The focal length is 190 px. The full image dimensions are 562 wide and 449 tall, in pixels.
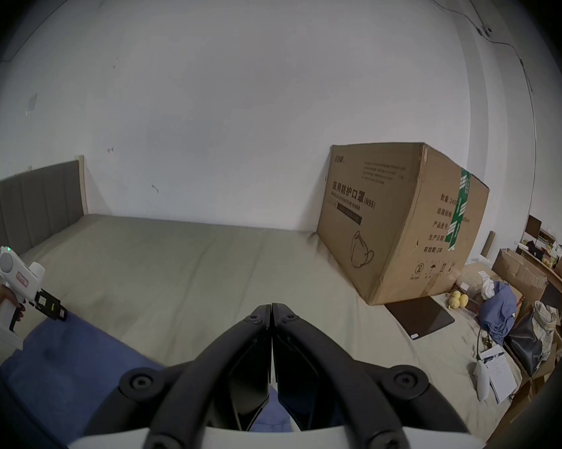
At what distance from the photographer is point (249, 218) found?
0.99 metres

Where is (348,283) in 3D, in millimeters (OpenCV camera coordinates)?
(239, 209, 611)

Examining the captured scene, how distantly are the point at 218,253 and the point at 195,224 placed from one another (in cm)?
31.0

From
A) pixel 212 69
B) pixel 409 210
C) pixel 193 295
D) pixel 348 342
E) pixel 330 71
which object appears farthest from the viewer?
pixel 330 71

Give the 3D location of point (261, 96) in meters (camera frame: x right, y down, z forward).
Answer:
(-0.092, -0.628, 0.771)

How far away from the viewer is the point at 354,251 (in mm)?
651

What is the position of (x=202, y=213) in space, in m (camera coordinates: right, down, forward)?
(-0.416, -0.061, 0.936)

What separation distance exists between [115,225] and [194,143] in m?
0.59

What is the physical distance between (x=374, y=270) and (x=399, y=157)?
1.136ft

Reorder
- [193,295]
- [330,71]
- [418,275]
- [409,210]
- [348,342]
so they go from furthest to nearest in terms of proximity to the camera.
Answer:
1. [330,71]
2. [418,275]
3. [193,295]
4. [409,210]
5. [348,342]

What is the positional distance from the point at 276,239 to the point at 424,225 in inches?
24.60

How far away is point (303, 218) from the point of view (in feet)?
3.39

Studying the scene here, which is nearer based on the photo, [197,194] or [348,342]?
[348,342]

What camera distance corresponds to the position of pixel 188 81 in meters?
0.68

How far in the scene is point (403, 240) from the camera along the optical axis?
43.7 cm

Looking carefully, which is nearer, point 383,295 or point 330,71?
point 383,295

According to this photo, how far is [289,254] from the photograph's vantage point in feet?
2.47

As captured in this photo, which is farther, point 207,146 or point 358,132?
point 358,132

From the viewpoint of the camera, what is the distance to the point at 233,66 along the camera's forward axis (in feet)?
2.26

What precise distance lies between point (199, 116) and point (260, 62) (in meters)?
0.41

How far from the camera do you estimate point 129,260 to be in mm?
502

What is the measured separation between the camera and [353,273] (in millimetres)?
634

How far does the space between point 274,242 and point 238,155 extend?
46.0cm
